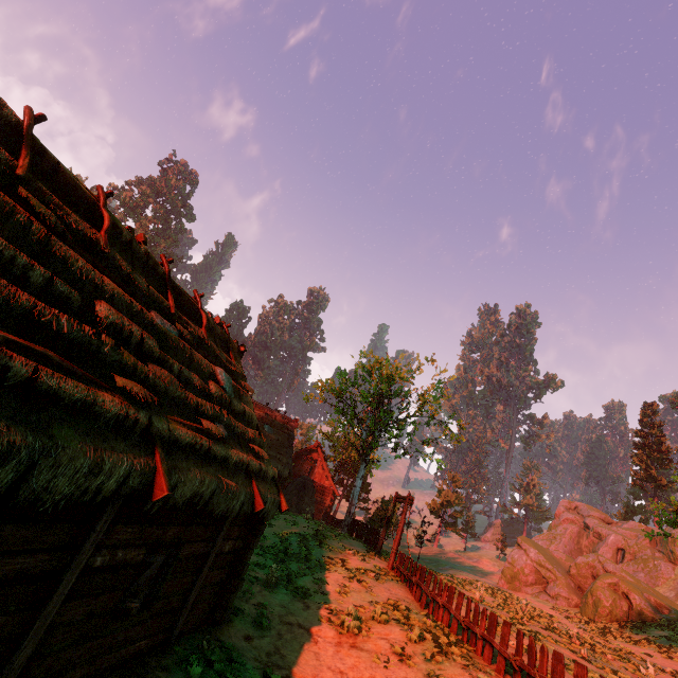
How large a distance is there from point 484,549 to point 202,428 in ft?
234

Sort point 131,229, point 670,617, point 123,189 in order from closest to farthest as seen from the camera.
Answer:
point 131,229, point 670,617, point 123,189

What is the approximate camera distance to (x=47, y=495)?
13.1 ft

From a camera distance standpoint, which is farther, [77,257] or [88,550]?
[77,257]

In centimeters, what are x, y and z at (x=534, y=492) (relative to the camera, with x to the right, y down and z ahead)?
(3737, 2927, 6481)

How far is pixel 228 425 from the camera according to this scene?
30.4 ft

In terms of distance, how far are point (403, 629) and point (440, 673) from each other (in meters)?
2.08

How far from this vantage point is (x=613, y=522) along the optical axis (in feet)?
142

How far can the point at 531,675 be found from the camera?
324 inches

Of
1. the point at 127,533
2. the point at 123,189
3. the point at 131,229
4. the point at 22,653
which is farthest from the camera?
the point at 123,189

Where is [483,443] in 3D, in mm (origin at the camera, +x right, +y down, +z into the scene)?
(33352, 24067, 78188)

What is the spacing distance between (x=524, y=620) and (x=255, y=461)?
56.8 feet

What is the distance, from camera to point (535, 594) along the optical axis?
31188 millimetres

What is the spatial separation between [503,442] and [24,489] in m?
90.0

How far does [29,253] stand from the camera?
4.98 meters

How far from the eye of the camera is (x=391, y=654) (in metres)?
9.53

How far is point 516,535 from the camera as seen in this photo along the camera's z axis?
6925cm

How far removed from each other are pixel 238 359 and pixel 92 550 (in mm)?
8585

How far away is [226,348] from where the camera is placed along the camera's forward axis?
12391mm

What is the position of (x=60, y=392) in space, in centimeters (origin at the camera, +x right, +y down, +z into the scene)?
(-351, 68, 428)

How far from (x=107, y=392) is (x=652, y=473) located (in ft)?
196

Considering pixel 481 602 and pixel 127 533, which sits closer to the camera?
pixel 127 533

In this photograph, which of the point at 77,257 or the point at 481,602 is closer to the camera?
the point at 77,257
